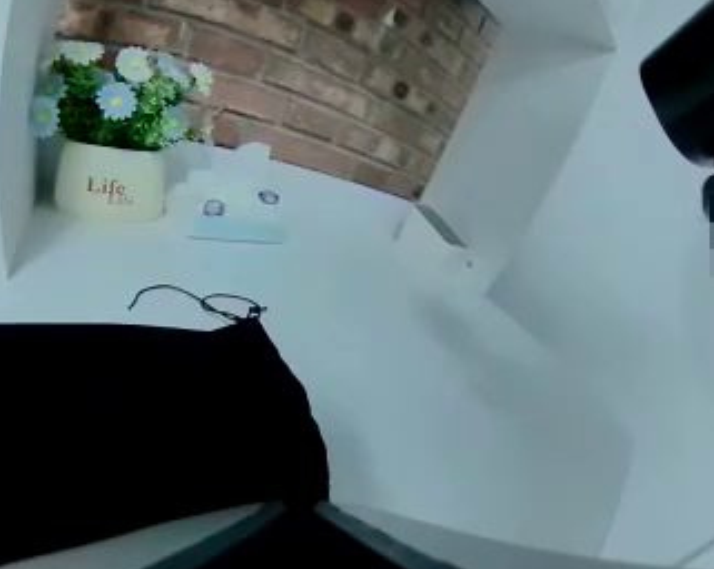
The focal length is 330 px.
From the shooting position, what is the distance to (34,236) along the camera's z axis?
0.222 metres

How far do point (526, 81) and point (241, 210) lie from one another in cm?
59.9

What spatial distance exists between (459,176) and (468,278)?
214 millimetres

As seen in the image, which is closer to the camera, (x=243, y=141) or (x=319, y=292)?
(x=319, y=292)

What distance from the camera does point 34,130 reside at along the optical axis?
8.13 inches

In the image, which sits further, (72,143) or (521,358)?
(521,358)

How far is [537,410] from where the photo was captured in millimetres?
359

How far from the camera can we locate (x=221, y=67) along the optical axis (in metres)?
0.446

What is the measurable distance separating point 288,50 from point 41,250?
46.9cm

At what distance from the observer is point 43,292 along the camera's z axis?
17.9cm

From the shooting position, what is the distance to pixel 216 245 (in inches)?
13.85

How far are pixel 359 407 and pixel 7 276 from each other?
284mm

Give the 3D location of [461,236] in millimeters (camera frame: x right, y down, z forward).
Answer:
(215, -100, 698)

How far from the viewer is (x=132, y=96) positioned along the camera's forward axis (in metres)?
0.249

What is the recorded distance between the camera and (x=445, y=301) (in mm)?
521

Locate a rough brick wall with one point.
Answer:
(254, 18)

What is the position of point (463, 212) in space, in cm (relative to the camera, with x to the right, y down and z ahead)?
(22.0, -15.0, 69.6)

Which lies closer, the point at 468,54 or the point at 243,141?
the point at 243,141

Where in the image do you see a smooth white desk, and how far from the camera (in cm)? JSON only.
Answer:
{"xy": [479, 407], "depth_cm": 30.6}
